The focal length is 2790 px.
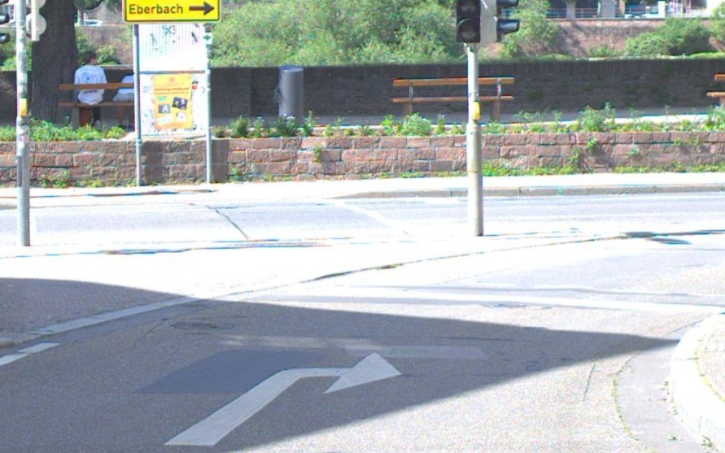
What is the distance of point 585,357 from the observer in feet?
60.4

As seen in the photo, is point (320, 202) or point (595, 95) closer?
point (320, 202)

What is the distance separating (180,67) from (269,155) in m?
1.94

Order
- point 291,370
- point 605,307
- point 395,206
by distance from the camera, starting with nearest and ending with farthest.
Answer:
point 291,370
point 605,307
point 395,206

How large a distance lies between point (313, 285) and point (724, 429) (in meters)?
10.4

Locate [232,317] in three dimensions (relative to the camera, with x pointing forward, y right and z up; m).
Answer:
(21.08, -0.98, -0.69)

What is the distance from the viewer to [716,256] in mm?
27508

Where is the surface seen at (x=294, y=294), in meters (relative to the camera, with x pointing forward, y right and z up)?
(23.27, -0.57, -0.56)

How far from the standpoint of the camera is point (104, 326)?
802 inches

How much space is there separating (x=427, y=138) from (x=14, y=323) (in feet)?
77.8

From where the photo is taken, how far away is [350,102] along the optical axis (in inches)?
2068

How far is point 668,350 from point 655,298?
170 inches

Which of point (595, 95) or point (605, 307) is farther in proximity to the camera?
point (595, 95)

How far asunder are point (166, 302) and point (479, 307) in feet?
8.26

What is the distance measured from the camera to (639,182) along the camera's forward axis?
40.8 m

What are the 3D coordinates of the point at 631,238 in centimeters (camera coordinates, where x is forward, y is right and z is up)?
(2968, 285, -13)

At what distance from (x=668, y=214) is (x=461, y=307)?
11721 millimetres

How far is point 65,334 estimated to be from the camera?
19.6 meters

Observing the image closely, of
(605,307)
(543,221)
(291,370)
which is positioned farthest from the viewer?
(543,221)

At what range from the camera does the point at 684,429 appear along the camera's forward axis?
14536mm

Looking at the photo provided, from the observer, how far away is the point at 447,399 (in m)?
16.0

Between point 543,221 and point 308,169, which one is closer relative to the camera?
point 543,221

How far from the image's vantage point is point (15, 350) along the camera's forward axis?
18.4 meters
